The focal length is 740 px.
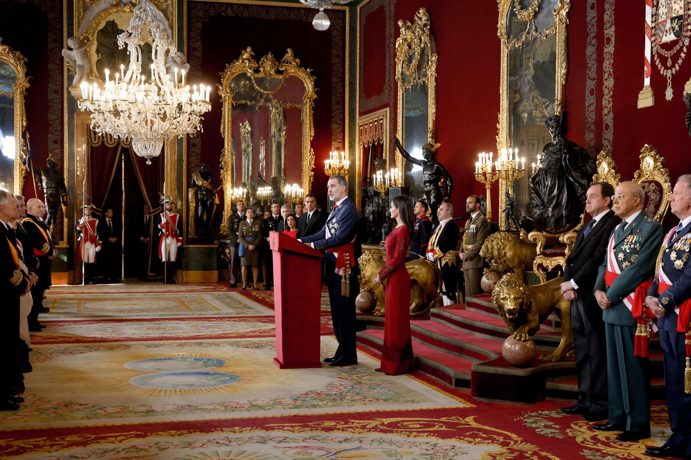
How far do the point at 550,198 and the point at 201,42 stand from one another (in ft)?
32.0

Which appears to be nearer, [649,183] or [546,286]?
[546,286]

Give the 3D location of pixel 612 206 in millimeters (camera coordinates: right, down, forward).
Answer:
(1786, -159, 4962)

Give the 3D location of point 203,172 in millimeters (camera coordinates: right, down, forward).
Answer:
(-2935, -1199, 15467)

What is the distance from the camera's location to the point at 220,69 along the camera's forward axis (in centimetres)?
1593

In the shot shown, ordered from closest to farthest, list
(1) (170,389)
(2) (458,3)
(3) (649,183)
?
(1) (170,389), (3) (649,183), (2) (458,3)

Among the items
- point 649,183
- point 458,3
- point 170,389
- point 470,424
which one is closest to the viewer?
point 470,424

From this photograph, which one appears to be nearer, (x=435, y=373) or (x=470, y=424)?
(x=470, y=424)

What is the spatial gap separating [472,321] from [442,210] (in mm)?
1916

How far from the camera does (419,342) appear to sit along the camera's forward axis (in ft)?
25.6

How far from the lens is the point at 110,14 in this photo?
1547cm

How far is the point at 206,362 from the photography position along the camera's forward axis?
693 centimetres

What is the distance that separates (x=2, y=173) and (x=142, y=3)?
6111 mm

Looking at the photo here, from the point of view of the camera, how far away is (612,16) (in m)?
8.32

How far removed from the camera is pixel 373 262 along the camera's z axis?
9.02 metres

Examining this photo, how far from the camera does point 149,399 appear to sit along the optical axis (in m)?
5.49

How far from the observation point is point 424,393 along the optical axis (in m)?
5.76

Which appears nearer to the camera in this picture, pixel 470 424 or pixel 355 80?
pixel 470 424

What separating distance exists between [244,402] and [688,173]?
15.8ft

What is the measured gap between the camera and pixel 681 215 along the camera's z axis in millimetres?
4157

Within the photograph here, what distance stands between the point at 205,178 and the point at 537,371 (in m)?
11.2

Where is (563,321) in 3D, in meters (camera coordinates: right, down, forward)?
(1.75, 0.74, 5.96)

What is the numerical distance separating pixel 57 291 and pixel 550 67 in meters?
9.36
